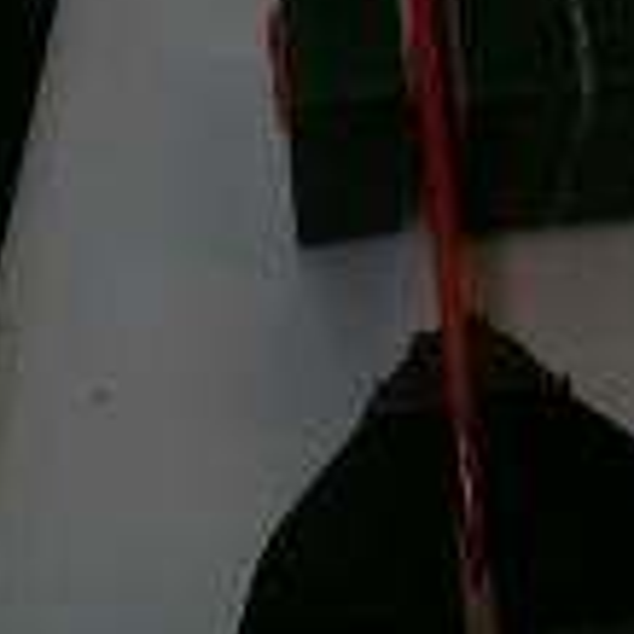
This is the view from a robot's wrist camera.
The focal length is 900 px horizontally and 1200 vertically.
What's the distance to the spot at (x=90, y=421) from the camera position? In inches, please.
approx. 6.8 in
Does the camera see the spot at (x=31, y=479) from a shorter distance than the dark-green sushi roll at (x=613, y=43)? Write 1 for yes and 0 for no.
0
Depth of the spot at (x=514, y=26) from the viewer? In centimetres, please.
approx. 14.6 cm
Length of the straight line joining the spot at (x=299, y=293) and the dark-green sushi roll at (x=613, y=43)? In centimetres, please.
approx. 7.0 cm
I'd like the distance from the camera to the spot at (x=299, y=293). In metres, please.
approx. 0.179 m
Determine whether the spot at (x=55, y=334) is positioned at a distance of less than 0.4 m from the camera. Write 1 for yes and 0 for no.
1
